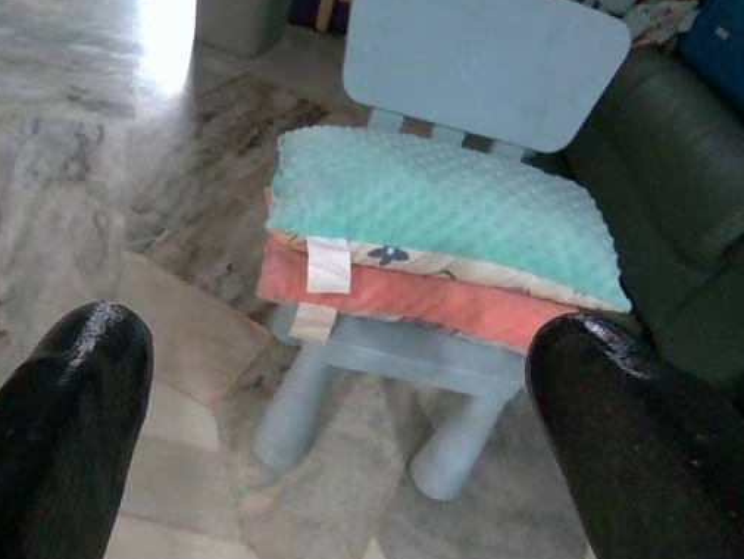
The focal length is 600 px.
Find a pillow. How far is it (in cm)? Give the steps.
Pixel: (358, 184)
Edges: (278, 167), (613, 245)
Size in pixels = sqrt((613 - 278)**2 + (245 - 167)**2) = 344 px
Actual size ~ 42.0 cm
Depth = focal length * actual size / size in pixels = 600 * 42.0 / 344 = 73.3 cm
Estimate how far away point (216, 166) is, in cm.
144.1
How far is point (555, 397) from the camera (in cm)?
9.5
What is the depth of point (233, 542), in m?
0.835
